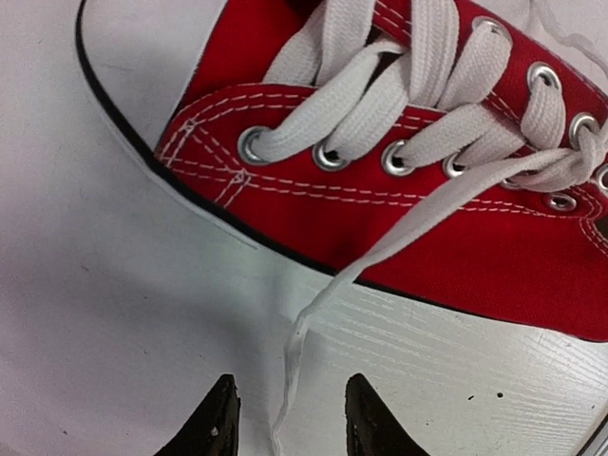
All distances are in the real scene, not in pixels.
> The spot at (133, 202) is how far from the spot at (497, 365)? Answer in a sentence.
As the crow flies, the spot at (497, 365) to the spot at (133, 202) is 6.6in.
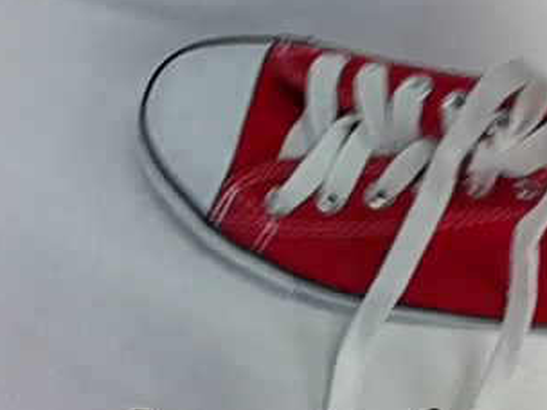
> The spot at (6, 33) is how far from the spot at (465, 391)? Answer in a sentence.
As the crow flies, the spot at (465, 391) to the spot at (6, 33) is 11.4in.
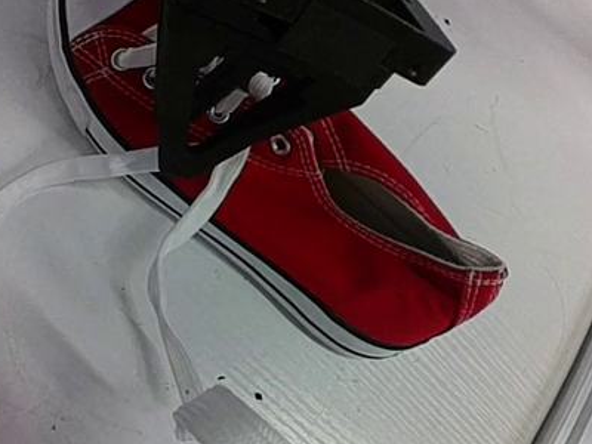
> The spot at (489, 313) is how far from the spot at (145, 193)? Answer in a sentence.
As the crow flies, the spot at (145, 193) to the spot at (489, 313) is 7.5in.
